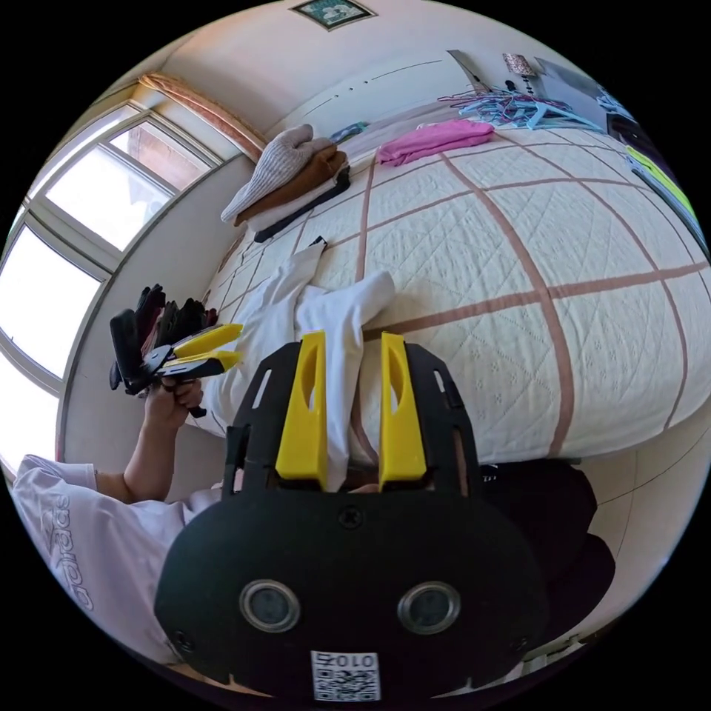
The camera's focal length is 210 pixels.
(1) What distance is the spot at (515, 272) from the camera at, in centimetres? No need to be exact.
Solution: 16 centimetres.
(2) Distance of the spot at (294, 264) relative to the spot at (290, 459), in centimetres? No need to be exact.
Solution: 35 centimetres.
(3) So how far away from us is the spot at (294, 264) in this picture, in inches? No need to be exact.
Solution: 13 inches.
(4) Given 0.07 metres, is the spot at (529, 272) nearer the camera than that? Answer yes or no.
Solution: No.
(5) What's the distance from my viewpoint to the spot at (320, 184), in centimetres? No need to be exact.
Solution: 45 centimetres.
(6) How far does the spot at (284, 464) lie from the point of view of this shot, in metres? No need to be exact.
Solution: 0.06 metres.
